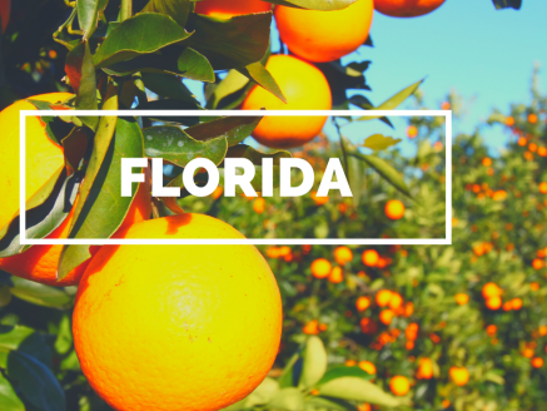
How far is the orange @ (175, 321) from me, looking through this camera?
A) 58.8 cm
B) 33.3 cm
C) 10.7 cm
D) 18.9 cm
B)
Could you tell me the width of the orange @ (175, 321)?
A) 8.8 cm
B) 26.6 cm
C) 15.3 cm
A)
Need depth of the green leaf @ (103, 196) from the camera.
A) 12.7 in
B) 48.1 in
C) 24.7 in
A)
